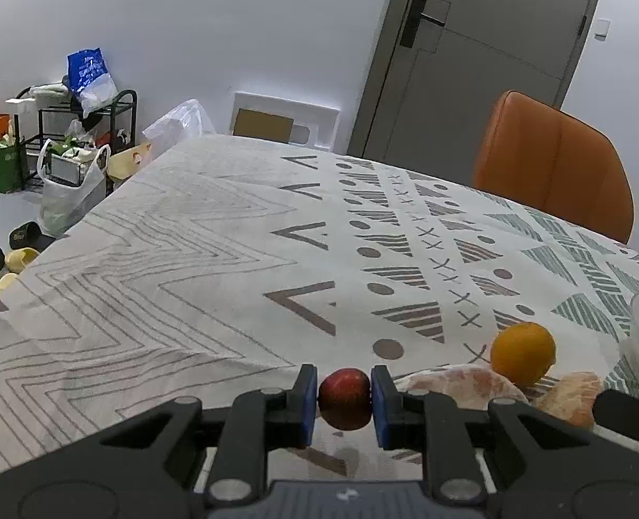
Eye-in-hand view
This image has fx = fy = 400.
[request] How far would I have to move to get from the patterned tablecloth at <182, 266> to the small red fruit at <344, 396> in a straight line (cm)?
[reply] 15.9 centimetres
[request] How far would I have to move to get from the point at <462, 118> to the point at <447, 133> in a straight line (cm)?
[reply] 10.2 centimetres
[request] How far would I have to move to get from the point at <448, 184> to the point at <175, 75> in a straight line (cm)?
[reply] 151.6 centimetres
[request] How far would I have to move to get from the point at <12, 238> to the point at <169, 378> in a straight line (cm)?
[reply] 160.9 centimetres
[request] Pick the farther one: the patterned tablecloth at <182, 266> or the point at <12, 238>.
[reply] the point at <12, 238>
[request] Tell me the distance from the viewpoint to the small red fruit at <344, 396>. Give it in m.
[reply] 0.125 metres
